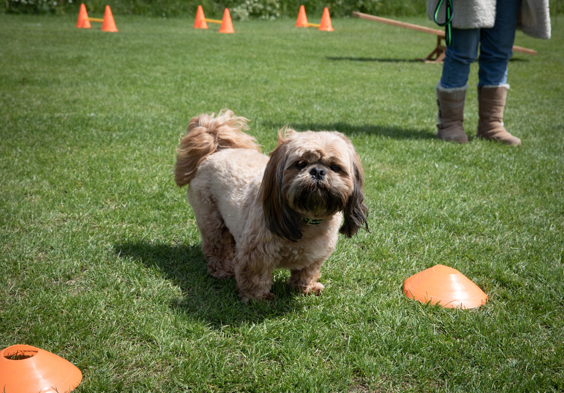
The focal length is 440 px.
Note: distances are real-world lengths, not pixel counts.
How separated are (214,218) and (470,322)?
1922mm

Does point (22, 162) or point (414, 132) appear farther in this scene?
point (414, 132)

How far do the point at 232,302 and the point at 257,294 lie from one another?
193 millimetres

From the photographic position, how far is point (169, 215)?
13.8 feet

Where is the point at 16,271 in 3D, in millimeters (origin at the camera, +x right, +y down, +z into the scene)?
(-1951, 552, 3223)

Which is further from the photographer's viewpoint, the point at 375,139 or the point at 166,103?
the point at 166,103

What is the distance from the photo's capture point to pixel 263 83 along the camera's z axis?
32.1 feet

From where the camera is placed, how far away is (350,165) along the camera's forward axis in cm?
269

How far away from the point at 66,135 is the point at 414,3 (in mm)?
25797

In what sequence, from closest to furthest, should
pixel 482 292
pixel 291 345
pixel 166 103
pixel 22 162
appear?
pixel 291 345, pixel 482 292, pixel 22 162, pixel 166 103

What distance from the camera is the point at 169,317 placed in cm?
284

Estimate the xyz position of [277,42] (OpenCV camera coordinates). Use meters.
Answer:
(-0.15, -5.39, 15.43)

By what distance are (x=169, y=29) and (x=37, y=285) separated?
1686cm

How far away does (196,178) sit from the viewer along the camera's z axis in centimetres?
349

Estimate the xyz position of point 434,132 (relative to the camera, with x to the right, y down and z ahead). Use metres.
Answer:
(2.41, -1.02, 6.93)

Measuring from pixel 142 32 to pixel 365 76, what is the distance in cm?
986

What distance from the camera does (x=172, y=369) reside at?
2.43m

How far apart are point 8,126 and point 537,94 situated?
32.9 feet

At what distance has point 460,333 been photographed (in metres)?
2.71

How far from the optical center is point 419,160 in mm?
5613

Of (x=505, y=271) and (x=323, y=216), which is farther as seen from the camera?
(x=505, y=271)

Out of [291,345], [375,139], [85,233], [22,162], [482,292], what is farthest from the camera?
[375,139]

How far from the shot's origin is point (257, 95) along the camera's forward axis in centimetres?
874
